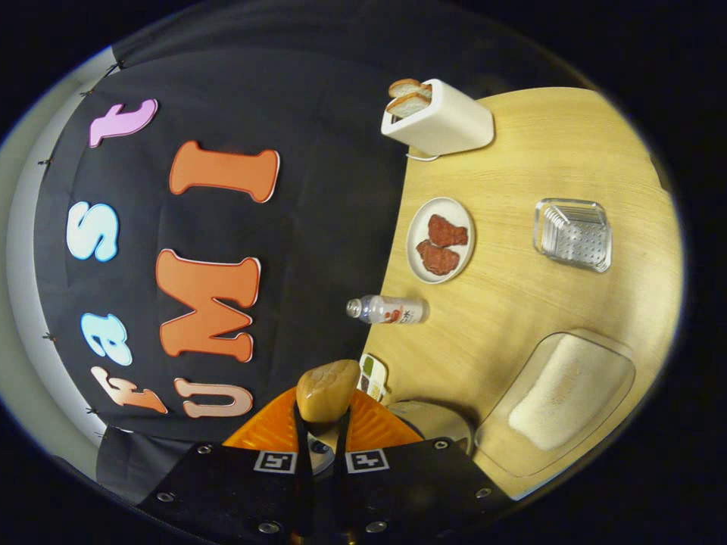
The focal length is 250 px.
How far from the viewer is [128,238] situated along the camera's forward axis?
41.4 cm

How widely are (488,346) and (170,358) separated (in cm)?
84.0

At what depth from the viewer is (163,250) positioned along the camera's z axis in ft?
1.546

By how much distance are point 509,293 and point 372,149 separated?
581 mm

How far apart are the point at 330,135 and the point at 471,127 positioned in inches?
16.16

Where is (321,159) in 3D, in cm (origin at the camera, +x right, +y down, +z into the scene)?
(-10.3, -35.5, 60.0)

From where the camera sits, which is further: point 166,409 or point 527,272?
point 166,409

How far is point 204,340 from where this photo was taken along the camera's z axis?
1.870ft

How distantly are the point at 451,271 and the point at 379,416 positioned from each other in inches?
17.17

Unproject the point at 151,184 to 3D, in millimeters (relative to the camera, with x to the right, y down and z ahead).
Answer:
(-533, -274, 413)

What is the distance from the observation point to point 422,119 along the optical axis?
338 mm

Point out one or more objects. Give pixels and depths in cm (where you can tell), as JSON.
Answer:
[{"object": "wooden spoon", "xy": [327, 390], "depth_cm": 9.2}, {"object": "clear plastic tray", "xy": [563, 397]}, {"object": "chopstick holder", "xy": [573, 234]}, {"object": "toaster", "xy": [438, 121], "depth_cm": 32.9}, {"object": "plate", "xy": [415, 246], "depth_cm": 60.0}]

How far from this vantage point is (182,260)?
1.647 feet

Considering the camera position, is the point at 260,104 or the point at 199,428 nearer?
the point at 260,104

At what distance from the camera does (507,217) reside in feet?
1.209

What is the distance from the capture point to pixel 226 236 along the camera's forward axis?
54.4cm

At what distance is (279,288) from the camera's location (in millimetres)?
643

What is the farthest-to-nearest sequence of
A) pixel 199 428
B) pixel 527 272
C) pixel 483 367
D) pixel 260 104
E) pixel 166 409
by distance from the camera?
1. pixel 199 428
2. pixel 166 409
3. pixel 260 104
4. pixel 483 367
5. pixel 527 272
